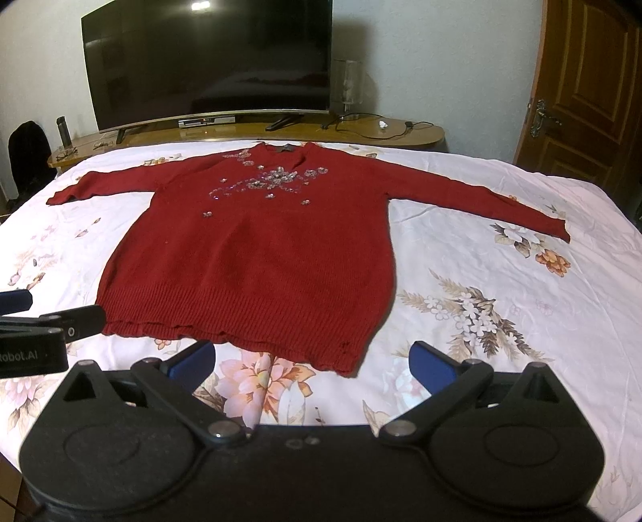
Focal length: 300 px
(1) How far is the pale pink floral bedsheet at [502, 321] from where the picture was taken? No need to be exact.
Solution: 0.31 meters.
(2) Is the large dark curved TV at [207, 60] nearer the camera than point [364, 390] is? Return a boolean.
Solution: False
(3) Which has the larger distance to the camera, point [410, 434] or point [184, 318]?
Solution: Point [184, 318].
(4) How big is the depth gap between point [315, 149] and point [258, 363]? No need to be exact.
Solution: 0.36 meters.
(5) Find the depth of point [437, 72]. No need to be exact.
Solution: 1.05 meters.
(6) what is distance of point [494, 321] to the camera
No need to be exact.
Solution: 0.32 meters.
